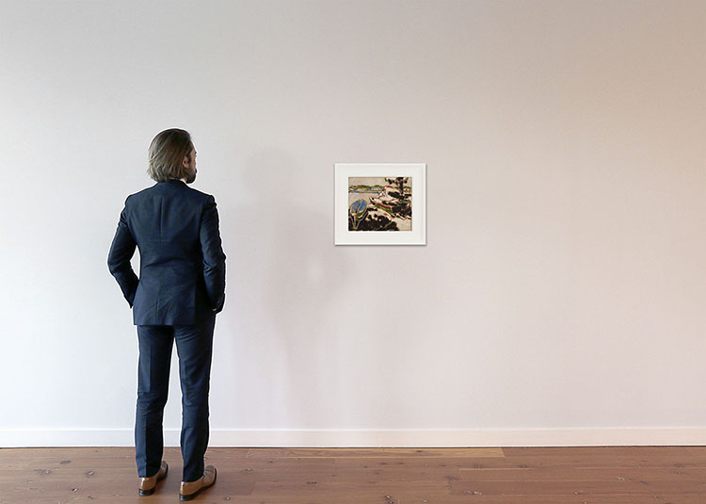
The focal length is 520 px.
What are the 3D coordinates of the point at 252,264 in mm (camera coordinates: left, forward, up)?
(564, 2941, -69)

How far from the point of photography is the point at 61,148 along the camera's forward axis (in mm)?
2916

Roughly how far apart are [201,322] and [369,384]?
42.4 inches

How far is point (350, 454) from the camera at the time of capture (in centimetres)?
284

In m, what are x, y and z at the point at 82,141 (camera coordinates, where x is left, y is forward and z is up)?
(1.51, 2.92, 0.61)

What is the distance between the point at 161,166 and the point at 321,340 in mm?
1274

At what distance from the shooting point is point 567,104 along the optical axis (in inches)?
116

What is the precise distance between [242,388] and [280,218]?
0.99 meters

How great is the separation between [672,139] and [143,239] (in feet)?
9.45

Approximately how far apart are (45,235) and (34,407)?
3.19 feet

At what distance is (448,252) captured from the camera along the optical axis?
296 centimetres

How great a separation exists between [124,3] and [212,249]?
1.63 metres

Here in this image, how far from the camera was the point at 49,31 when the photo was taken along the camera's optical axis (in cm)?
290

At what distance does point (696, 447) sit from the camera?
2.93 metres

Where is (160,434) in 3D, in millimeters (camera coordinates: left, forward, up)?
(899, 2439, -852)

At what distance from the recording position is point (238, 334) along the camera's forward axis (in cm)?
296

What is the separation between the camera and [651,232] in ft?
9.73

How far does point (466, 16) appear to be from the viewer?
9.60ft
